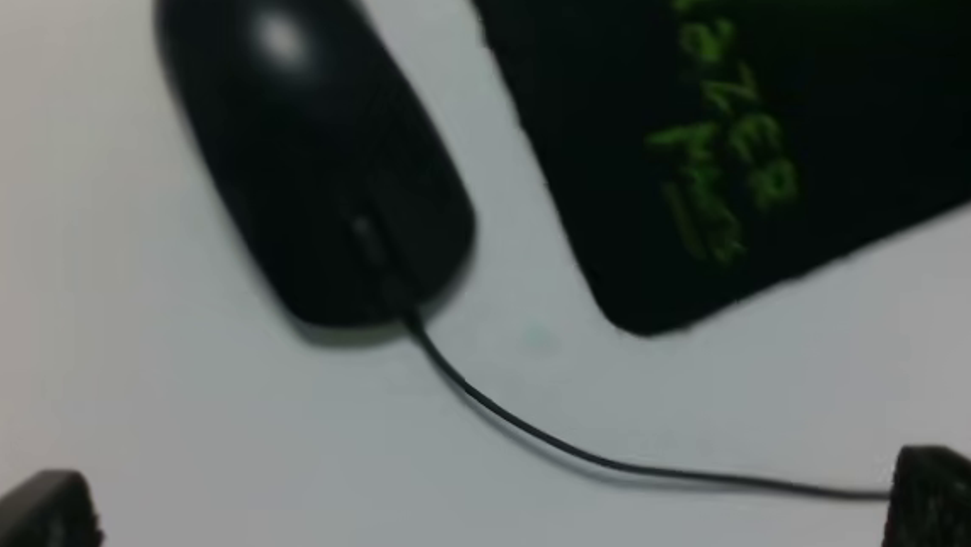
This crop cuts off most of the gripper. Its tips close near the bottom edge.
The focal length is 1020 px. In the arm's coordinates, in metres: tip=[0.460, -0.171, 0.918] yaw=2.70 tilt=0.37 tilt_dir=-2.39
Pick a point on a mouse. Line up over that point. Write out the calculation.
Mouse: at (309, 214)
Spot straight below the gripper: (388, 347)
Error right in the image ≈ -0.022 m
Error up in the image ≈ 0.038 m
Image right, in the arm's axes = (cos(yaw), sin(yaw)) = (cos(2.70), sin(2.70)) = (-0.904, 0.427)
Image up, in the arm's axes = (-sin(yaw), cos(yaw)) = (-0.427, -0.904)
Move = error right · image right + error up · image up = -0.022 · (-0.904, 0.427) + 0.038 · (-0.427, -0.904) = (0.004, -0.044) m
New position = tip + move = (0.460, -0.171) + (0.004, -0.044) = (0.464, -0.215) m
Length of the move = √(0.004² + (-0.044)²) = 0.044 m
Lined up already (within 0.02 m)? 0.044 ≥ 0.02, so no
